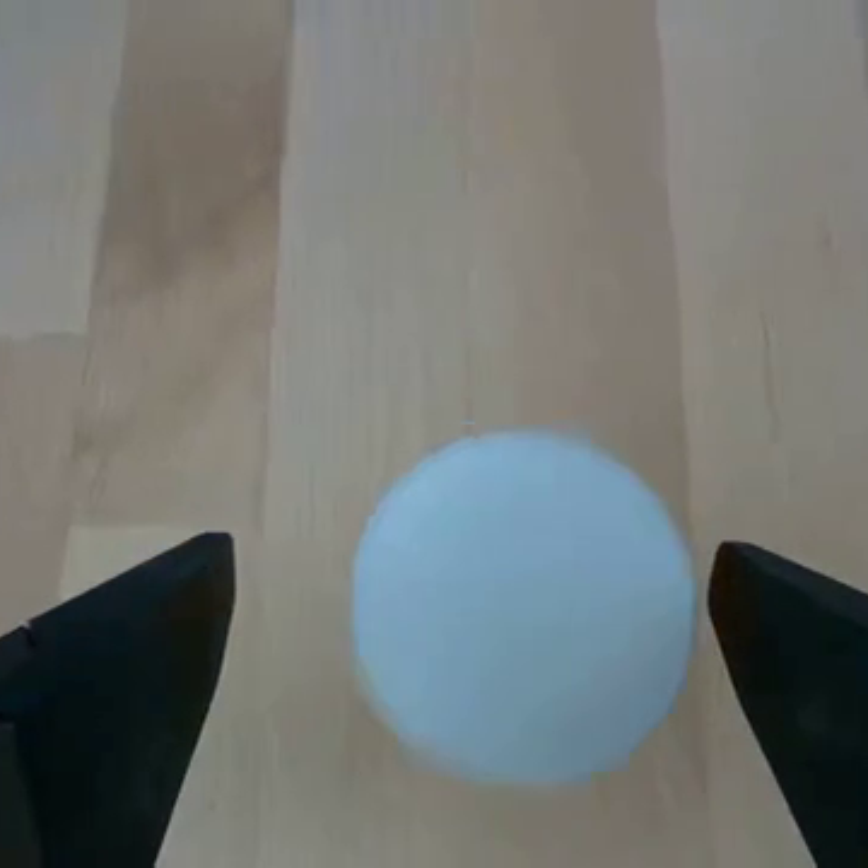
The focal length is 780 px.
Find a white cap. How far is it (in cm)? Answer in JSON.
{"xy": [524, 606], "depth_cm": 10.0}
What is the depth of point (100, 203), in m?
0.20
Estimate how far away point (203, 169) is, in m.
0.20
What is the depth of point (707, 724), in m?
0.15
